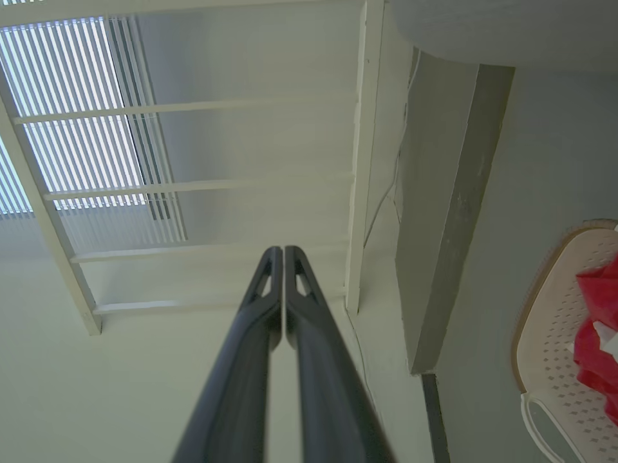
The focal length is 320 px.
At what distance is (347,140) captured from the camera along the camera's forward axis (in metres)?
1.03

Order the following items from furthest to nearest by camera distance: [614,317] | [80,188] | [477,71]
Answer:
[80,188], [477,71], [614,317]

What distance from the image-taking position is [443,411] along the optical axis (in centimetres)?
99.5

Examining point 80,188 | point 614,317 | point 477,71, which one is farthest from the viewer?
point 80,188

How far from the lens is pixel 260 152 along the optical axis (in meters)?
1.02

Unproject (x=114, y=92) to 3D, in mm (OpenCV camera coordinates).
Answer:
(-520, -373, 777)

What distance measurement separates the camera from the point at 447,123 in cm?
73.2

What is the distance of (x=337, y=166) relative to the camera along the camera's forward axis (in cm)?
107.4

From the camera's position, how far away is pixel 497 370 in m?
0.75

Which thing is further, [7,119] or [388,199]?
[388,199]

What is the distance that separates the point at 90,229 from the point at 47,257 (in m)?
0.23

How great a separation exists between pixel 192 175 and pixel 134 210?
0.24 metres

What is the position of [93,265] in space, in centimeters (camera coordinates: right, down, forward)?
(-77.7, 12.5, 104.5)

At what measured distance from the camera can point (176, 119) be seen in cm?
91.8

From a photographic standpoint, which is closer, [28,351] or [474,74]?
[474,74]

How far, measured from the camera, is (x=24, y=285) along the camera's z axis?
102.5cm

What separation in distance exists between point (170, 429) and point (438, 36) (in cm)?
112.9

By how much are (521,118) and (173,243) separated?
3.384ft

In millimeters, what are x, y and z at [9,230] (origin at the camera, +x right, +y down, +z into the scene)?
(-1119, -3, 1030)

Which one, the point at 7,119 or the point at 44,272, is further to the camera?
the point at 44,272

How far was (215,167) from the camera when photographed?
1.02 meters

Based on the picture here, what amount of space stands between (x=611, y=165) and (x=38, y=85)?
46.56 inches

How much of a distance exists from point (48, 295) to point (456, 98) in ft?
4.57
